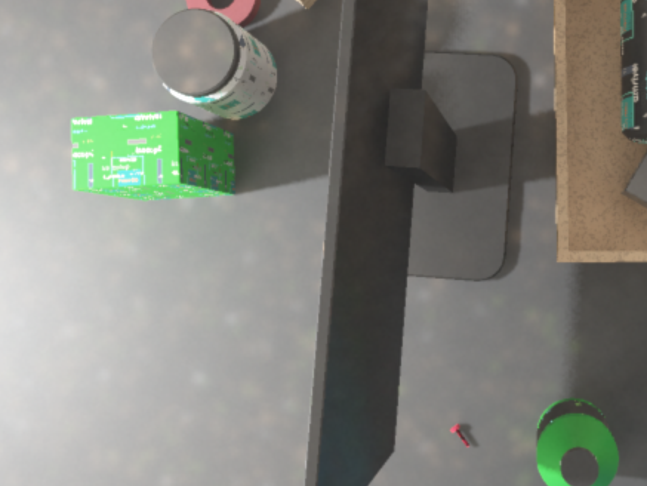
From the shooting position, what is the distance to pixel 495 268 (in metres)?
0.952

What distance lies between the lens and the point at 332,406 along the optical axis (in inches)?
23.37

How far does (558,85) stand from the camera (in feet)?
2.881

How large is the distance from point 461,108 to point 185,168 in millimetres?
271

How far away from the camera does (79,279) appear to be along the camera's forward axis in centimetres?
105.1

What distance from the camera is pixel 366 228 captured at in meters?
0.660

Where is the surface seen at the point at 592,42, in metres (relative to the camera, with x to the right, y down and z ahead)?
(0.259, -0.193, 0.942)

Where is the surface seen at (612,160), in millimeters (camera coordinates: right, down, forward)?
(274, -78, 937)

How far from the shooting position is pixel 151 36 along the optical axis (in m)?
1.040

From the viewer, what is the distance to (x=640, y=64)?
33.12 inches

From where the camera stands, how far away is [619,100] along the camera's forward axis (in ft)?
3.071

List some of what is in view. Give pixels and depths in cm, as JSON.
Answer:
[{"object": "bottle", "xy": [576, 449], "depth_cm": 79.1}, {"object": "monitor", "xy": [399, 142], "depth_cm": 70.1}]

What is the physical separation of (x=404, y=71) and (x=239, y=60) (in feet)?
0.602
